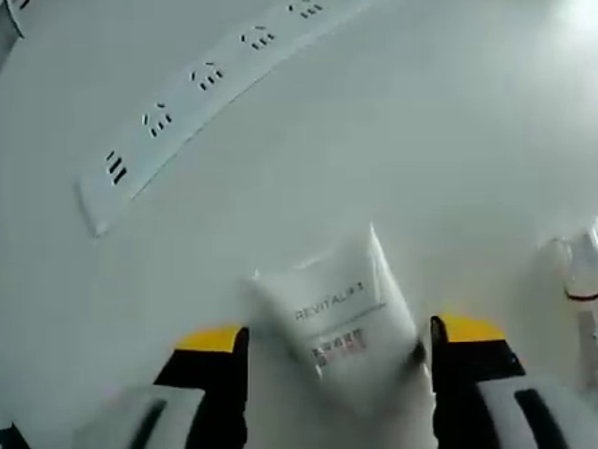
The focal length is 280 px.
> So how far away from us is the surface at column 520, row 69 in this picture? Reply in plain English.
Somewhere near 5.1 in.
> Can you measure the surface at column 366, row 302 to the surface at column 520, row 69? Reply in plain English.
Estimated: 7.4 in.
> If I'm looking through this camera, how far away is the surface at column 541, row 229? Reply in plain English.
Looks like 4.6 in.
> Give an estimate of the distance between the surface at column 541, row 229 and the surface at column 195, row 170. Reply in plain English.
approx 7.7 in
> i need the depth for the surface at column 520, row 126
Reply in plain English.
Looks like 4.9 in.
